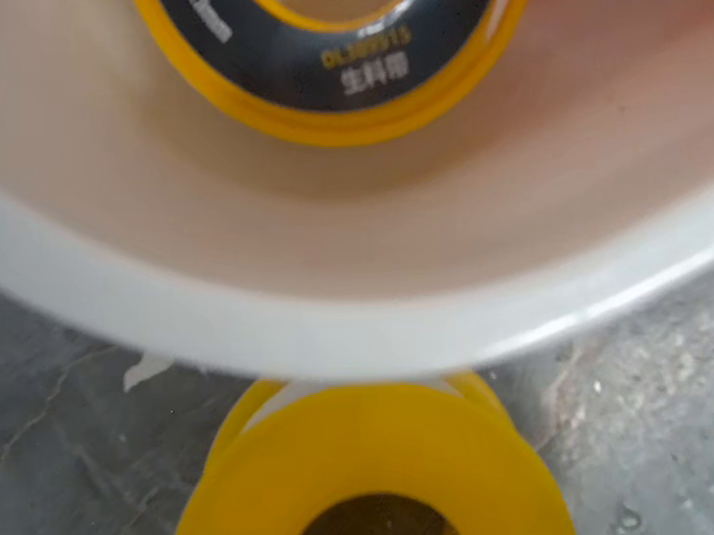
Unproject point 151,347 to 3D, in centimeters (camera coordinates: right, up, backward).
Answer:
(-1.4, -0.5, -4.8)

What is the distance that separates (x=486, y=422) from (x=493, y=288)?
0.046m

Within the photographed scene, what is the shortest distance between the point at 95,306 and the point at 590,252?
3.6cm

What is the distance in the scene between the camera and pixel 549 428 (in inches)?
4.76

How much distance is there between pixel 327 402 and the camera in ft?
0.295

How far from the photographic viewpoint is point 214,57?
0.089 m

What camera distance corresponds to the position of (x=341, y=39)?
0.090m

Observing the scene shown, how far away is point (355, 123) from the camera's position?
92mm

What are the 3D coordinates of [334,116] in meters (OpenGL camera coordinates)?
(-0.003, 0.020, -0.092)

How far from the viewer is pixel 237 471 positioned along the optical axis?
0.091 m

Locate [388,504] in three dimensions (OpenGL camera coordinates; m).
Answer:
(0.006, -0.039, -0.120)

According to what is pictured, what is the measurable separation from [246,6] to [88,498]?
80 millimetres

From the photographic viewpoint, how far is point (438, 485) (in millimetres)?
93

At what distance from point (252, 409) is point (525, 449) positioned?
4.5 centimetres

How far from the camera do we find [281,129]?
0.091 meters

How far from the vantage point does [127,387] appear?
115 mm
